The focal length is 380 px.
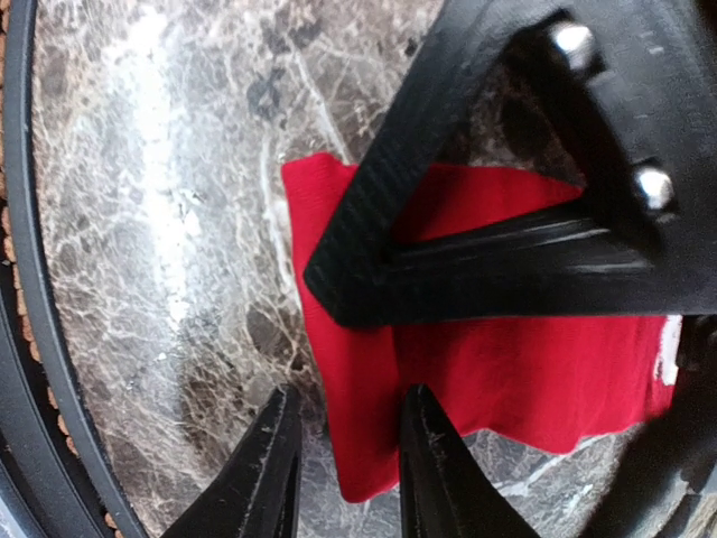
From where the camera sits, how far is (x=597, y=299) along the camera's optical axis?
5.2 centimetres

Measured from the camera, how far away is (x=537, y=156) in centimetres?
9.4

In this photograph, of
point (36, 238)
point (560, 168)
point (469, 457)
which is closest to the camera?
point (469, 457)

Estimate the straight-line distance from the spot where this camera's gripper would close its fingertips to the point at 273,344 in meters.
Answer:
0.025

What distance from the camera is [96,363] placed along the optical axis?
84 millimetres

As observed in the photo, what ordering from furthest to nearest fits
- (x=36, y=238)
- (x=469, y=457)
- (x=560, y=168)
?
(x=560, y=168) → (x=36, y=238) → (x=469, y=457)

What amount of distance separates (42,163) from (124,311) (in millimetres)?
44

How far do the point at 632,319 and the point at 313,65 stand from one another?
0.124 metres

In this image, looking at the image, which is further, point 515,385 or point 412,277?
point 515,385

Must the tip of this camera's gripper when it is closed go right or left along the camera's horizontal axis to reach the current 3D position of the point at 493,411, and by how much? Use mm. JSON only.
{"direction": "right", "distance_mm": 41}

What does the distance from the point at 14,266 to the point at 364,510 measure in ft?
0.425

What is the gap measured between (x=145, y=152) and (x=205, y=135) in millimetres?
15

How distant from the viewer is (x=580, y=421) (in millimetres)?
103

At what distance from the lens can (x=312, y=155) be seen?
83mm

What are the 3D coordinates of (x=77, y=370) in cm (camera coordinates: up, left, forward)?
(-2.7, 7.2, 8.3)

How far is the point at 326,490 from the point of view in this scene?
0.338 feet

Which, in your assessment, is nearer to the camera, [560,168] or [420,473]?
[420,473]

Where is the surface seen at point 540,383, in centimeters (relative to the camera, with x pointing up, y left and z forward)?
(-3.3, -5.6, 9.9)

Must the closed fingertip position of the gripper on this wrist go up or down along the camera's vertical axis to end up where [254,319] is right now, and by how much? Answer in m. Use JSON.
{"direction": "up", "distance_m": 0.018}

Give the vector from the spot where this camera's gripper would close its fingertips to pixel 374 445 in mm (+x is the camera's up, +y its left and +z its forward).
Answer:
(-15, -6, 10)

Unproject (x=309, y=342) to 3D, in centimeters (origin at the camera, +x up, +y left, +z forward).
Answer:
(-1.8, 0.9, 9.3)

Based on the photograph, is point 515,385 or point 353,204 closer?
point 353,204

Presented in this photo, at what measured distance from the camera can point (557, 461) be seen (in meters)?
0.120

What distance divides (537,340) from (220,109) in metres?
0.102

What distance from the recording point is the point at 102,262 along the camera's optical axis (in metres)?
0.080

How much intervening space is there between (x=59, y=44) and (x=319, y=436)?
12.6cm

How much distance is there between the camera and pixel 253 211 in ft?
0.278
